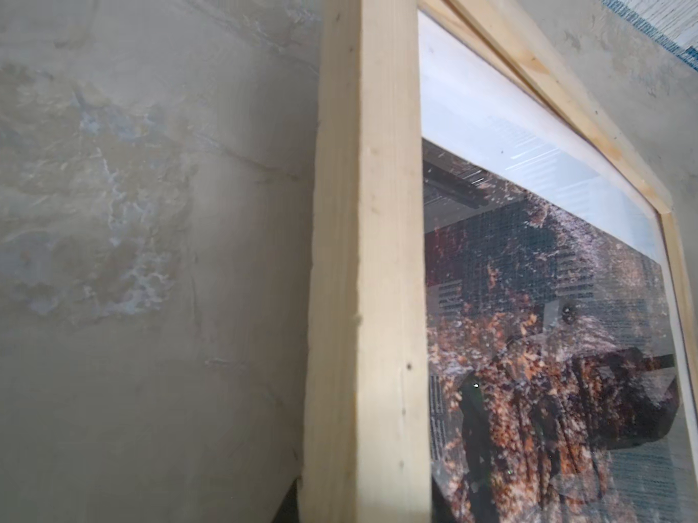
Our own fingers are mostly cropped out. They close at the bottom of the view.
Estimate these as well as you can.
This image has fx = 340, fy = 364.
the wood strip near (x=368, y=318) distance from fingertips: 0.051 meters
